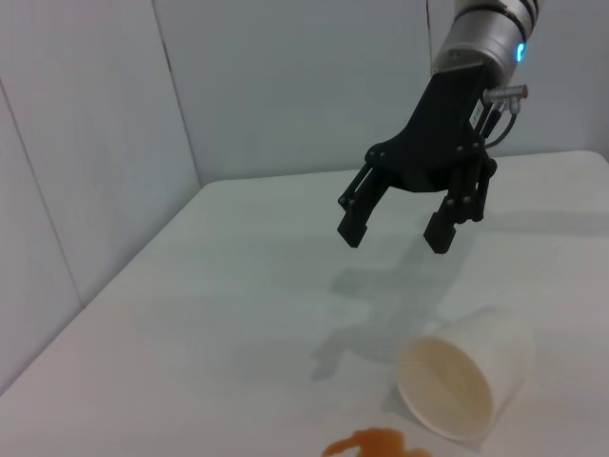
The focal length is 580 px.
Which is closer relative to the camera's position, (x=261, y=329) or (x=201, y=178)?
(x=261, y=329)

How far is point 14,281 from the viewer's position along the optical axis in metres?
0.533

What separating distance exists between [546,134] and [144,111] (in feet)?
1.872

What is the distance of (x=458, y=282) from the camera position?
22.17 inches

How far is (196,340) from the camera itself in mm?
533

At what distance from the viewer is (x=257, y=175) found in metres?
0.943

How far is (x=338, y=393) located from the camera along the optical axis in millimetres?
438

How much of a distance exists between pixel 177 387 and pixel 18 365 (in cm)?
16.3

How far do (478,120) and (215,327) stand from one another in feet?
0.985

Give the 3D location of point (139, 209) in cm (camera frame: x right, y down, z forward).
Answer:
(-20.7, -2.7, 75.9)

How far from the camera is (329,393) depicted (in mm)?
440

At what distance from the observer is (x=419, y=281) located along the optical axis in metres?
0.573

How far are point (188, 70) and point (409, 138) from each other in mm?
548

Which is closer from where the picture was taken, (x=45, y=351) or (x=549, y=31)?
(x=45, y=351)

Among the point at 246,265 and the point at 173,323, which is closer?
the point at 173,323

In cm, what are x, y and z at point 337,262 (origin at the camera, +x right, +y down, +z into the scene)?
(4.3, 3.5, 63.6)

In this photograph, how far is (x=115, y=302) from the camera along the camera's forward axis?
0.623m

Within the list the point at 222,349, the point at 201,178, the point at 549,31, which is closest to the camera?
the point at 222,349

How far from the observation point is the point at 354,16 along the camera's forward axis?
0.803 metres

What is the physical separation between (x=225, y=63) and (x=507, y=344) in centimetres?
61.7

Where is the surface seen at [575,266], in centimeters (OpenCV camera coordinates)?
(26.6, 3.4, 56.2)

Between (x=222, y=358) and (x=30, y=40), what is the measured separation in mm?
363

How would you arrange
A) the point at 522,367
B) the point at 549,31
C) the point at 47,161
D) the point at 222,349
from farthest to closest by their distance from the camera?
1. the point at 549,31
2. the point at 47,161
3. the point at 222,349
4. the point at 522,367
